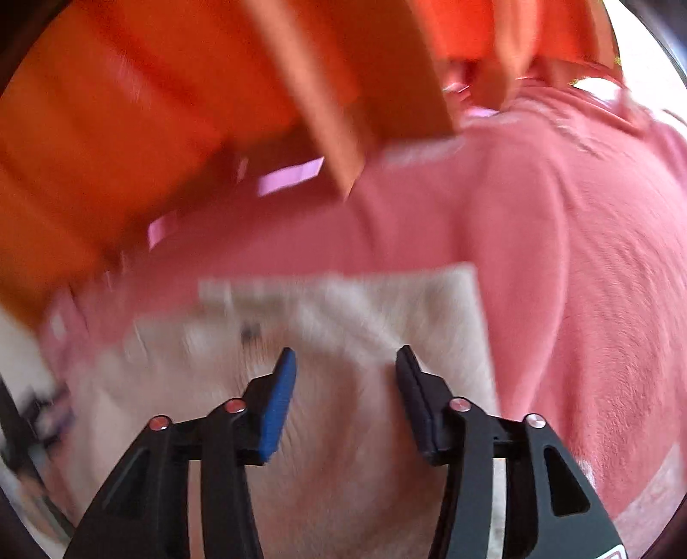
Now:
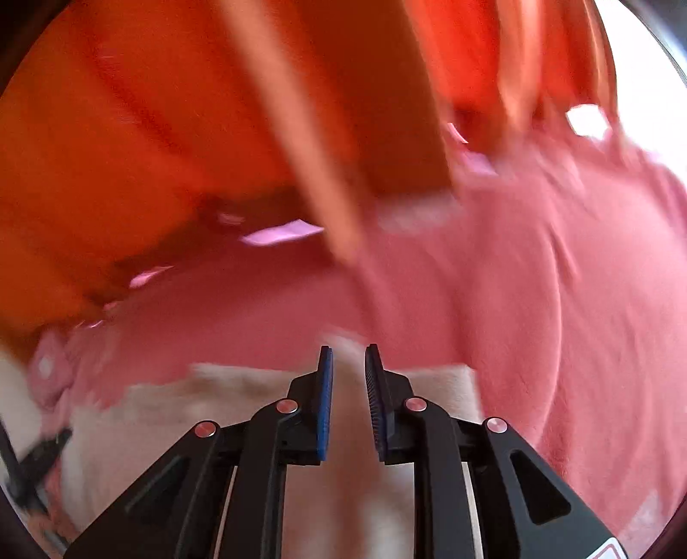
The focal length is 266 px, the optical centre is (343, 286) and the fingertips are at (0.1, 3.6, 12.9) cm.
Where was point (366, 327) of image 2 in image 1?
[367, 248]
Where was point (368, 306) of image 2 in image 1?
[369, 230]
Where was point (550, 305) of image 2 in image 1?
[556, 228]
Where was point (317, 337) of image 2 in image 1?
[320, 260]
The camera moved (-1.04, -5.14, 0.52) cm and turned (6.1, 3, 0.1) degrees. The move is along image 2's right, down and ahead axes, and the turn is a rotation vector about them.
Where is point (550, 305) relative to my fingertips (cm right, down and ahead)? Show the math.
Same point in image 1: (556, 228)
Lens distortion: too large to triangulate
Depth by eye ≈ 17.7 cm
Right of the camera ≈ 17.8 cm
Down from the camera ≈ 1.6 cm
Offset = (right, down, depth) - fingertips = (17.8, 1.6, 17.7) - (0.1, 3.6, 12.9) = (17.7, -2.0, 4.8) cm
Is that point where the fingertips would close? no
